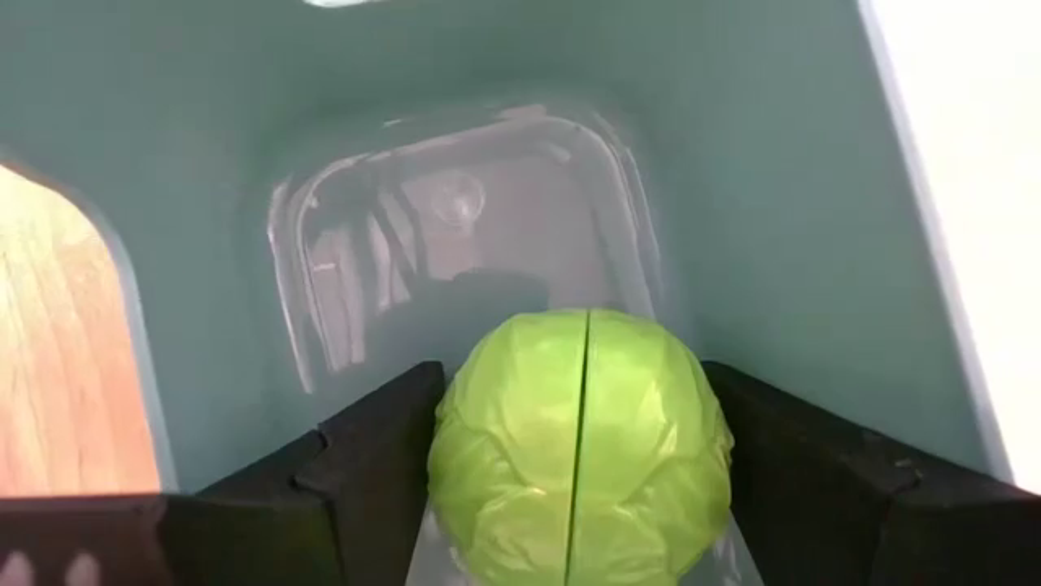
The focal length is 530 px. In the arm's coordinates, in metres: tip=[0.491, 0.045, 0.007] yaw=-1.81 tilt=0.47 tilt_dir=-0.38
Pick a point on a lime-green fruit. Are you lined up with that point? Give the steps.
Lime-green fruit: at (583, 441)
Going straight down, the gripper lands at: (573, 389)
Error right in the image ≈ -0.004 m
Error up in the image ≈ -0.006 m
Image right, in the arm's axes = (cos(yaw), sin(yaw)) = (cos(-1.81), sin(-1.81)) = (-0.237, -0.972)
Image up, in the arm's axes = (-sin(yaw), cos(yaw)) = (0.972, -0.237)
Move = error right × image right + error up × image up = -0.004 × (-0.237, -0.972) + (-0.006) × (0.972, -0.237) = (-0.005, 0.005) m
Goal = tip + move = (0.491, 0.045) + (-0.005, 0.005) = (0.486, 0.050) m
Distance to move = √((-0.005)² + 0.005²) = 0.007 m
Lined up (within 0.02 m)? 0.007 < 0.02, so yes
